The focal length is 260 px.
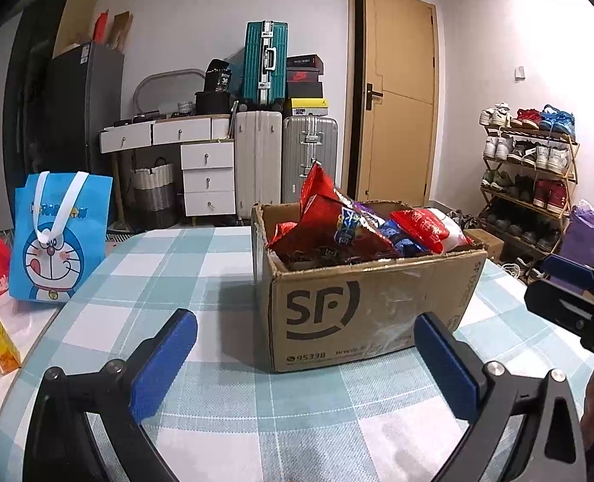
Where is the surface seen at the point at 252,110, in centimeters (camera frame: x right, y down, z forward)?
(-28.7, -82.7, 149.2)

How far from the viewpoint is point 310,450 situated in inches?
5.31

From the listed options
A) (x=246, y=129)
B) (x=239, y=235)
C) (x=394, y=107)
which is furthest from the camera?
(x=394, y=107)

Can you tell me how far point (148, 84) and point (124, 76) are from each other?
29.5cm

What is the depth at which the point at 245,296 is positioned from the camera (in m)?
0.304

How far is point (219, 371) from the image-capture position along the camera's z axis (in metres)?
0.198

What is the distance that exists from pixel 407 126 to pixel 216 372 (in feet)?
7.989

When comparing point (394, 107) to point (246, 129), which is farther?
point (394, 107)

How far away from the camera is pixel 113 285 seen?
0.965 feet

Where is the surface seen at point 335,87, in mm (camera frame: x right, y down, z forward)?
(312, -1287, 1900)

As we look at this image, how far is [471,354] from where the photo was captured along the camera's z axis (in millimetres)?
68

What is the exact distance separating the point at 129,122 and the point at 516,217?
2.645 metres

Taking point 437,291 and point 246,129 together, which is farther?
point 246,129

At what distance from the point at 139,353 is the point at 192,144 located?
64.83 inches

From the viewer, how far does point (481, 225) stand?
58.64 inches

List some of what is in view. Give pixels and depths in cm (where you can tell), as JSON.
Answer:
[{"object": "tall red bag", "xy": [333, 221], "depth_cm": 17.9}, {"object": "blue cartoon tote bag", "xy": [55, 238]}, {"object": "shoe rack", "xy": [523, 170]}, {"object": "red-and-white bag", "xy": [426, 229], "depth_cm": 20.8}, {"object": "brown cardboard box", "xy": [367, 305], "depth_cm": 18.1}, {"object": "yellow carton", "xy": [0, 339]}]

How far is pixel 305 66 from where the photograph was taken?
1.530 m

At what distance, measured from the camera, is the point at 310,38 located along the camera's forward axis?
1.666 m
